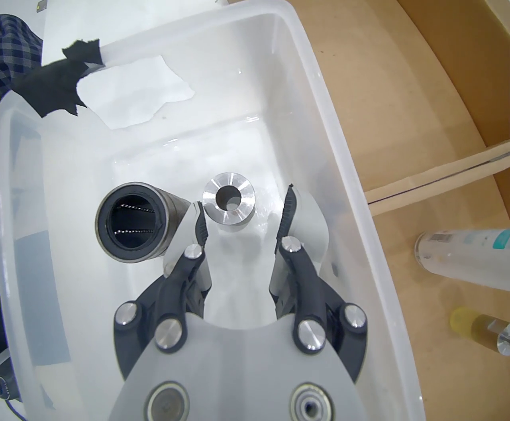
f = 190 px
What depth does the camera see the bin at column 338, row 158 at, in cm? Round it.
9 cm
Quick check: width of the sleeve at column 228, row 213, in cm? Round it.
4 cm
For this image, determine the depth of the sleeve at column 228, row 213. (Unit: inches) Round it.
5 in
